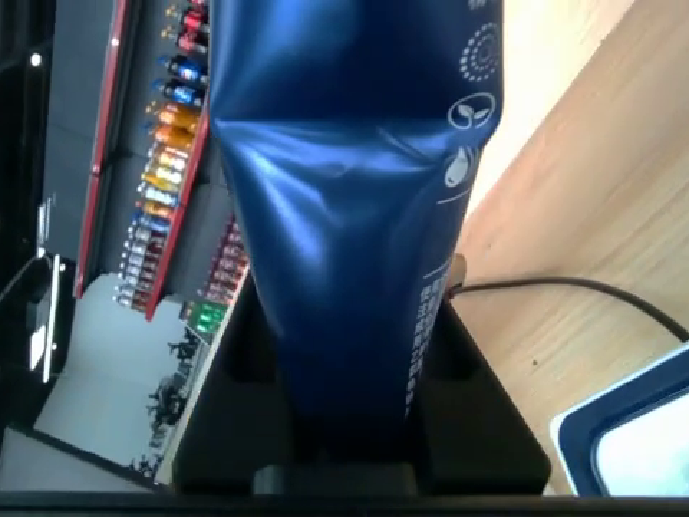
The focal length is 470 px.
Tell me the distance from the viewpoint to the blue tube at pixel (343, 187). 5.3 cm.
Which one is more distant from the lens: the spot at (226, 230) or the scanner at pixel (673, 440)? The spot at (226, 230).
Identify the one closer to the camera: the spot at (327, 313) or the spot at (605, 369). The spot at (327, 313).
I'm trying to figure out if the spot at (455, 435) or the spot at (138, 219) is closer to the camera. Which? The spot at (455, 435).
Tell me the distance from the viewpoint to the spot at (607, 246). 31.3 cm.
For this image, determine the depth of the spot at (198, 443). 6.8 cm.
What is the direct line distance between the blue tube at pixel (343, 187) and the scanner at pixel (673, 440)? 18.0 cm.
